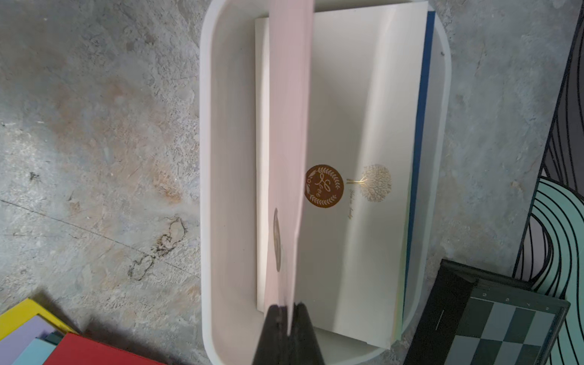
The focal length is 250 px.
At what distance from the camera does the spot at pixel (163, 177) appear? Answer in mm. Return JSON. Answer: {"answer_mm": 192}
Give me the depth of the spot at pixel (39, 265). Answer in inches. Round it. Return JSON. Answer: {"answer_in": 7}
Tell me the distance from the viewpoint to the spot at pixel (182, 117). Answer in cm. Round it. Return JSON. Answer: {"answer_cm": 19}
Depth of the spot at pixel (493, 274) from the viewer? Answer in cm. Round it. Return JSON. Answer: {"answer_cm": 34}
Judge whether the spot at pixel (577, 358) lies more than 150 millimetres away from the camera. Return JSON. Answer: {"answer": true}
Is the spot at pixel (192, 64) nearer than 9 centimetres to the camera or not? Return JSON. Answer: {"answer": false}
